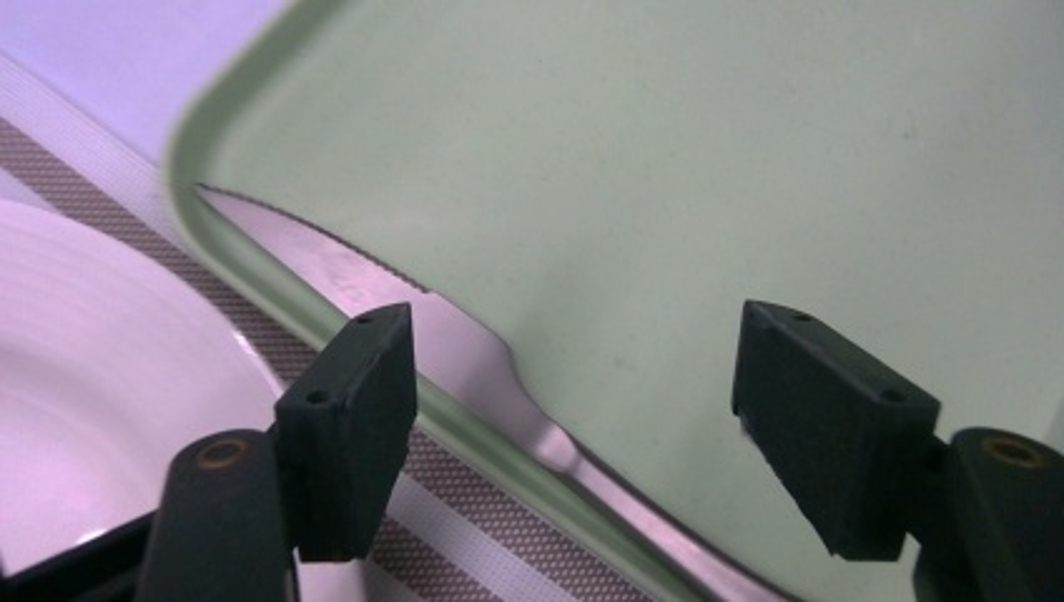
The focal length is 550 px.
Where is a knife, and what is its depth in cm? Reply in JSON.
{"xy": [462, 357], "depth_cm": 15.2}
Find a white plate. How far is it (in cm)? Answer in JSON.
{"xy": [134, 374], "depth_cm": 12.1}
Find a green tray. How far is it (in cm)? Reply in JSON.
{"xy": [618, 166], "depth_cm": 16.9}
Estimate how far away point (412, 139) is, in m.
0.17
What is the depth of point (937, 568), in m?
0.06
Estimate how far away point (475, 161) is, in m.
0.17
